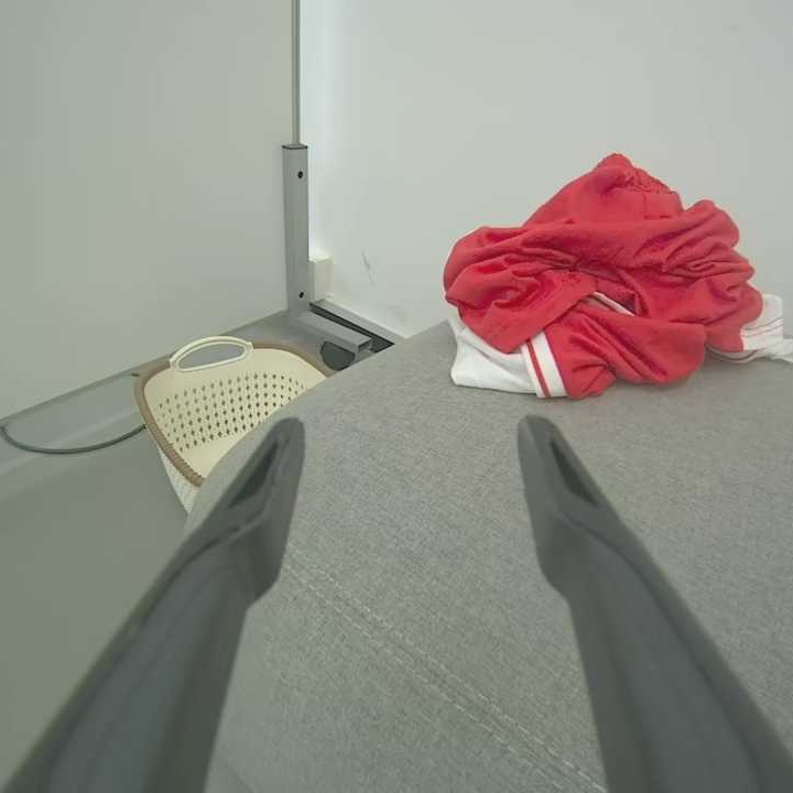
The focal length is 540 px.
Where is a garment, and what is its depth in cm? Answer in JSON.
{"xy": [603, 290], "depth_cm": 36.2}
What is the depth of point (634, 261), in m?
0.35
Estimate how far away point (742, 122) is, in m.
0.59
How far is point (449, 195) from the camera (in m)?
0.85
